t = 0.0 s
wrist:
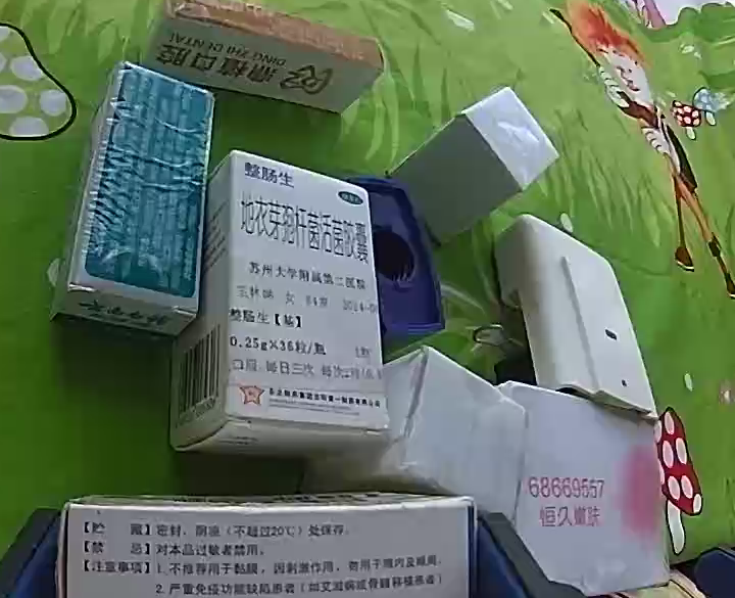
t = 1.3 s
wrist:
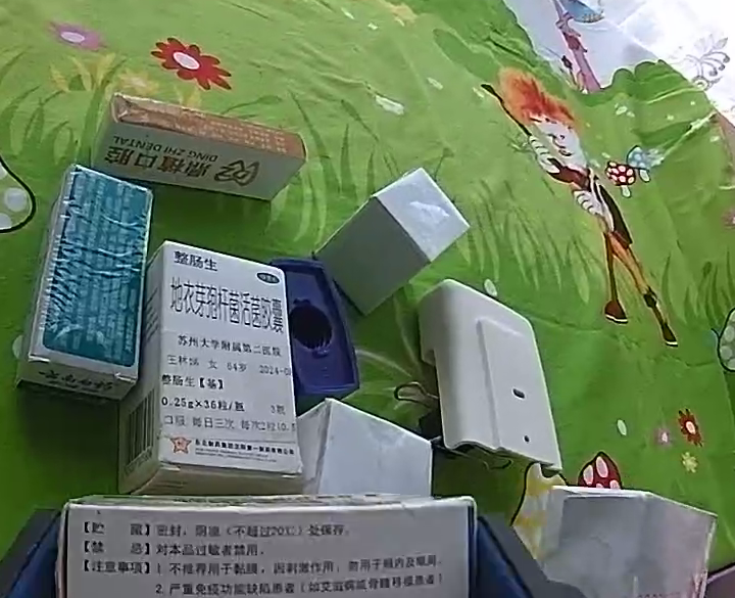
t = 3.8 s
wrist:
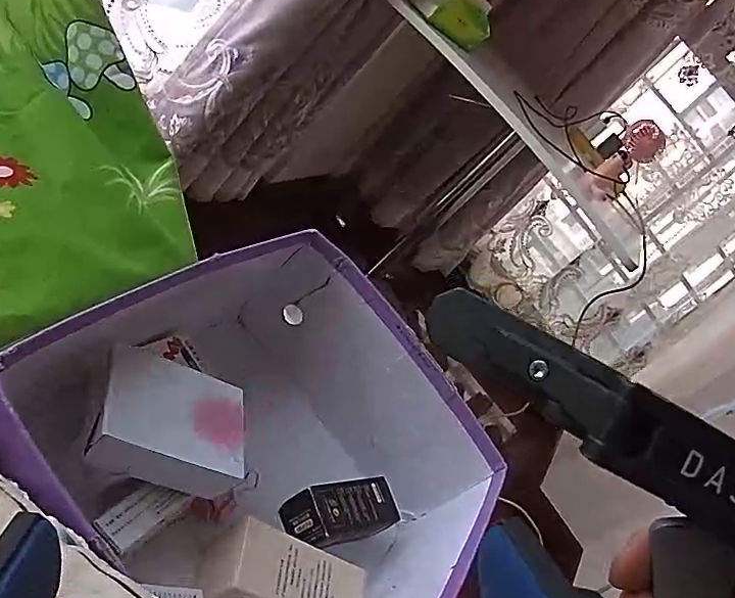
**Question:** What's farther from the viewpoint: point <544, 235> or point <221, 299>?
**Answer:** point <544, 235>

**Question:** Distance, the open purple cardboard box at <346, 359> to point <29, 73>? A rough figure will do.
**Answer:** 33 centimeters

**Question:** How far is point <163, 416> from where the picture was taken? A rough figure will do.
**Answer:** 33 centimeters

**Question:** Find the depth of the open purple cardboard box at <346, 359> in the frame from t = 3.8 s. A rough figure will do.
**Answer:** 51 centimeters

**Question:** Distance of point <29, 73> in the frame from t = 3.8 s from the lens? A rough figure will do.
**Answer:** 36 centimeters

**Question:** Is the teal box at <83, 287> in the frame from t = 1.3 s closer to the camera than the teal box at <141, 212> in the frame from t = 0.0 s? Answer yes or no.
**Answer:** no

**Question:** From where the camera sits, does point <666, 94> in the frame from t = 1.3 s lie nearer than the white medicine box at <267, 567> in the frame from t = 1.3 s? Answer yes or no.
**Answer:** no

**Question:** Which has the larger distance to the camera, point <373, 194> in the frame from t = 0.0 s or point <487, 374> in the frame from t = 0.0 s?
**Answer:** point <487, 374> in the frame from t = 0.0 s

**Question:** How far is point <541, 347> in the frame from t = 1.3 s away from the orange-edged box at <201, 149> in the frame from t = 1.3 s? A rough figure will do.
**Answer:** 21 centimeters

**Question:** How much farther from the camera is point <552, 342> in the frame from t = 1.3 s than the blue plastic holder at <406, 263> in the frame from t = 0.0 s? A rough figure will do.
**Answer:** 15 centimeters

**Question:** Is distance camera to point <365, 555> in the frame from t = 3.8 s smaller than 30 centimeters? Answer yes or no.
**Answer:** no

